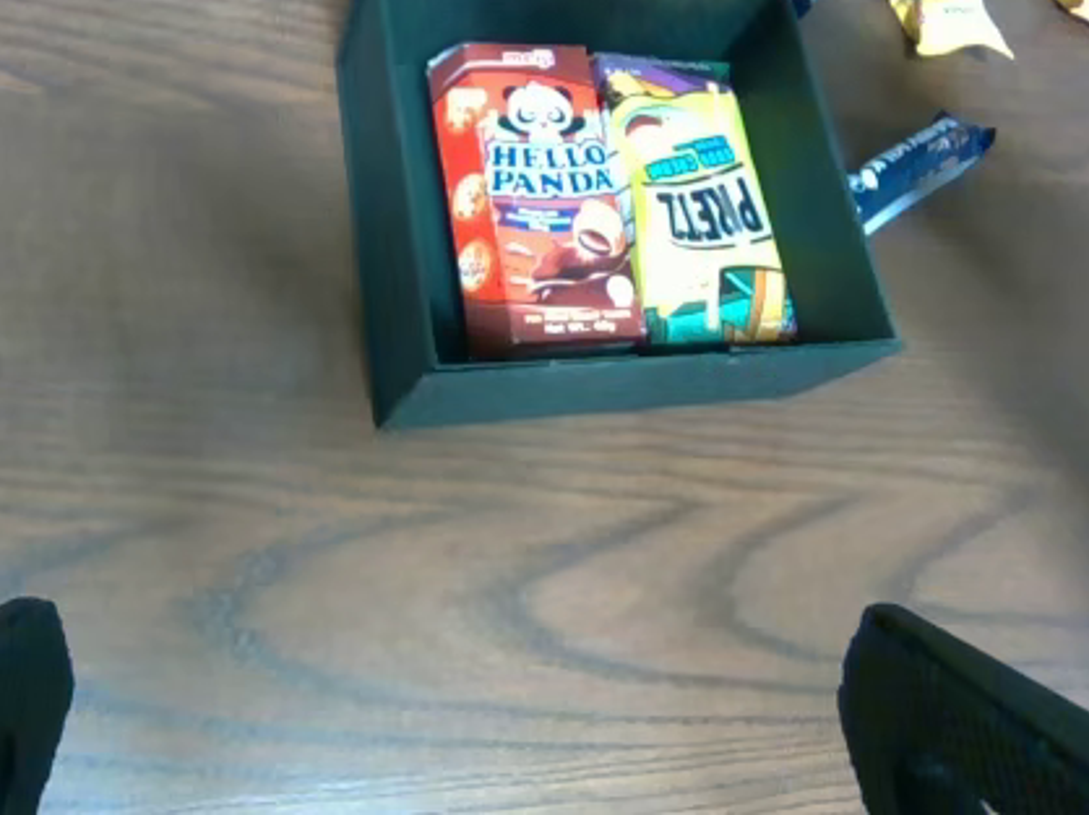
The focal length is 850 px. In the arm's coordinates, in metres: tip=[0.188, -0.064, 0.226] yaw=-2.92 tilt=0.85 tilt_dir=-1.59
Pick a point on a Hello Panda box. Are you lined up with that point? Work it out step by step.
Hello Panda box: at (537, 201)
Where the gripper would land, going straight down: (271, 658)
Gap right in the image ≈ 0.089 m
Gap up in the image ≈ 0.179 m
Image right, in the arm's axes = (cos(yaw), sin(yaw)) = (cos(-2.92), sin(-2.92)) = (-0.976, -0.220)
Image up, in the arm's axes = (-sin(yaw), cos(yaw)) = (0.220, -0.976)
Move = gap right × image right + gap up × image up = 0.089 × (-0.976, -0.220) + 0.179 × (0.220, -0.976) = (-0.047, -0.194) m
Goal = tip + move = (0.188, -0.064) + (-0.047, -0.194) = (0.141, -0.258) m
Distance to move = √((-0.047)² + (-0.194)²) = 0.200 m
Lined up (within 0.02 m)? 0.200 ≥ 0.02, so no
